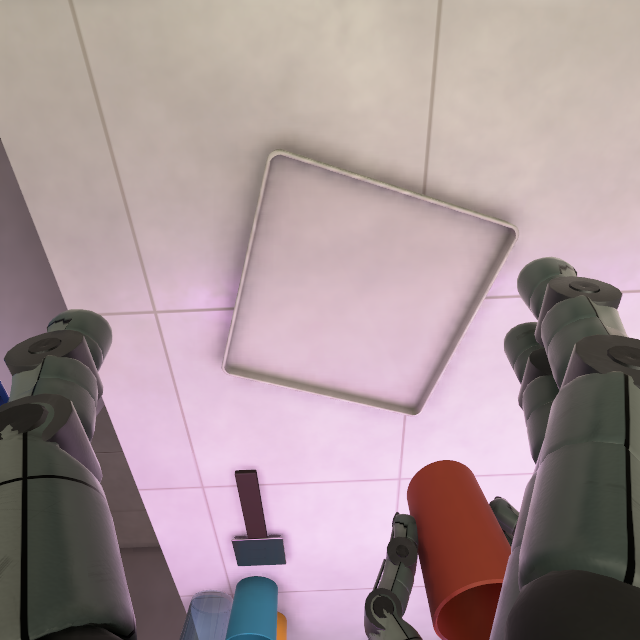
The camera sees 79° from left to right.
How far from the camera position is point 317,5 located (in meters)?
0.316

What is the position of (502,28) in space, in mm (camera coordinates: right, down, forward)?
(154, -246, 326)

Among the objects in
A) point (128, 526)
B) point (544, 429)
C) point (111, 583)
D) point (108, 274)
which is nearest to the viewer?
point (111, 583)

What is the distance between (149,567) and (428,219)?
2286 mm

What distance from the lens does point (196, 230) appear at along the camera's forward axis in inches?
15.83

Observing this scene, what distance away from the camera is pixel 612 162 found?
377mm

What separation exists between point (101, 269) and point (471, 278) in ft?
1.333

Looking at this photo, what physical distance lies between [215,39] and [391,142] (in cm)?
17.5

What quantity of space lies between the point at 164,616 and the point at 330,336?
199.6 centimetres

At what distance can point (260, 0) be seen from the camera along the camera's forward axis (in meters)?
0.314

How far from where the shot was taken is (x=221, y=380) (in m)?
0.494

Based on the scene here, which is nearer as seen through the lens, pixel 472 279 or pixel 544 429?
pixel 544 429

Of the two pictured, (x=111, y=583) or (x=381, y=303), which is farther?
(x=381, y=303)

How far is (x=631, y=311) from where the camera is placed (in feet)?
1.498

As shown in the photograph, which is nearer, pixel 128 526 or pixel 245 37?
pixel 245 37

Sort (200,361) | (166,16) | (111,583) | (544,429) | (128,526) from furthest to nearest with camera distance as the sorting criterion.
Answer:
(128,526) → (200,361) → (166,16) → (544,429) → (111,583)

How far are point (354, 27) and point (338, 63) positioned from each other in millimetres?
28

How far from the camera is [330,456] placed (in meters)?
0.562

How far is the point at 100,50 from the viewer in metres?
0.328

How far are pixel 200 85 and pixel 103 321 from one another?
30.2 cm

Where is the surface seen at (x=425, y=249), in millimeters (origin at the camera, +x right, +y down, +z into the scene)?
(113, -75, 412)

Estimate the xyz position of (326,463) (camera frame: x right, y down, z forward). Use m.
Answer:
(0.010, 0.211, 0.569)

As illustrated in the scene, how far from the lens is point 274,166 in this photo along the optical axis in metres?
0.369
